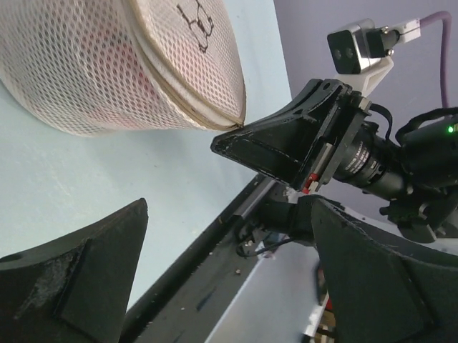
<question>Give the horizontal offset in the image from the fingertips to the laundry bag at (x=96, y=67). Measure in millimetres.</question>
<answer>left: 88 mm</answer>
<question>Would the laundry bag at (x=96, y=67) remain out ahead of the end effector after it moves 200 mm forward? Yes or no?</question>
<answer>no</answer>
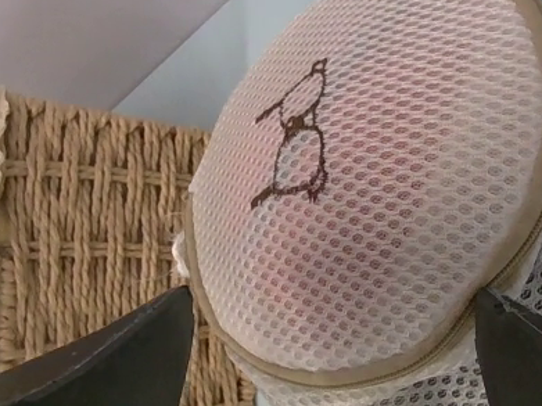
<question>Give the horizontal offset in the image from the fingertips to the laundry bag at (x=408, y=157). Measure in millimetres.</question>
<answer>right: 21 mm</answer>
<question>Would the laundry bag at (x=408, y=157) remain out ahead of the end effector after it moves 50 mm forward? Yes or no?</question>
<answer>no</answer>
